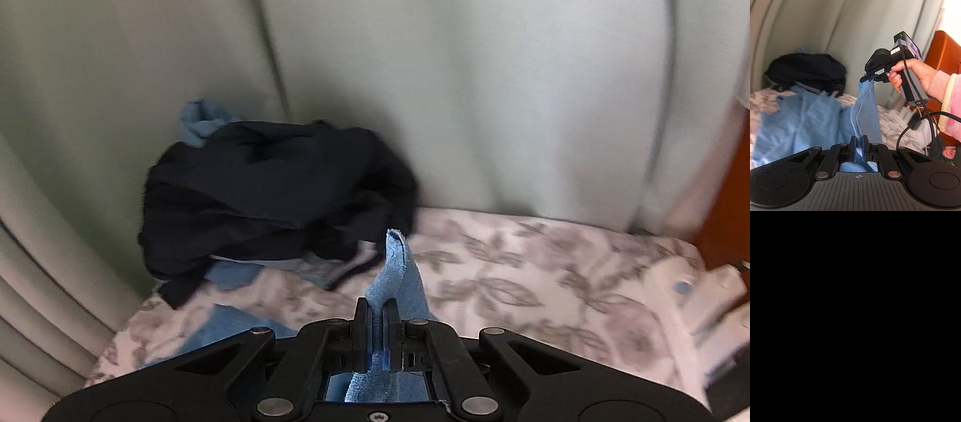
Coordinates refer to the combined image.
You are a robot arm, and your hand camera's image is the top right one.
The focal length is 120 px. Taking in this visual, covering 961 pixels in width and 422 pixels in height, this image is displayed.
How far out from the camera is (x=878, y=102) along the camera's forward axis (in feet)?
2.10

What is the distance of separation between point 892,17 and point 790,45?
1.665ft

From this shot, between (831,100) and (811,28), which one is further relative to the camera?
(811,28)

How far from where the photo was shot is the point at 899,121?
1.746ft

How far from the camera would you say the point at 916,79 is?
224 mm

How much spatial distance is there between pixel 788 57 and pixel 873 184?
541mm

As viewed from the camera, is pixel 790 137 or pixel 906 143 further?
pixel 906 143

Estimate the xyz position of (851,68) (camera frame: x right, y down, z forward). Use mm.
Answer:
(-21, -177, 566)

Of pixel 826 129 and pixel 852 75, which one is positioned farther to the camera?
pixel 852 75

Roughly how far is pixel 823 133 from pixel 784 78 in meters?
0.29

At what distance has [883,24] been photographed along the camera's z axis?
46.6cm

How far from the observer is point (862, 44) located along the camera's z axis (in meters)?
0.52

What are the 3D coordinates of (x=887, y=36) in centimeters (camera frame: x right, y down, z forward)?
(14.9, -32.4, 48.7)

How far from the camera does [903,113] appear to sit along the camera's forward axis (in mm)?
526

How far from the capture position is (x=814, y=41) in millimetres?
510

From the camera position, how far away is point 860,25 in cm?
48.2

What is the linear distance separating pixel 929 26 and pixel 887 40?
24.2 cm
